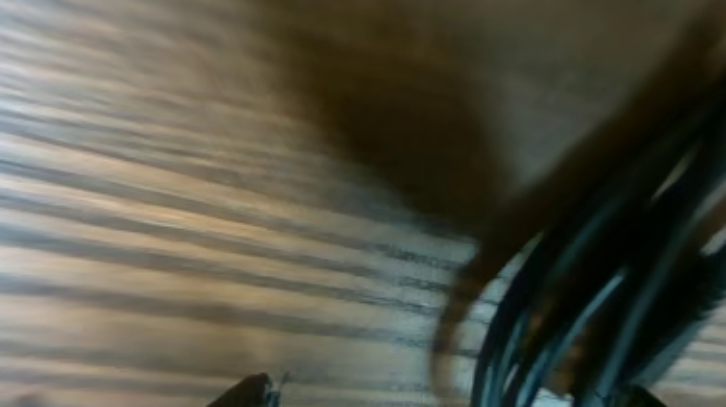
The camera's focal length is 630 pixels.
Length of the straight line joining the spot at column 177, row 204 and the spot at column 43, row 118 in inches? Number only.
0.7

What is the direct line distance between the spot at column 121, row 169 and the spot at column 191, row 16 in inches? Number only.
0.9

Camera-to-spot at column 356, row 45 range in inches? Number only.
3.2

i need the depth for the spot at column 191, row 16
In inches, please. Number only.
3.0

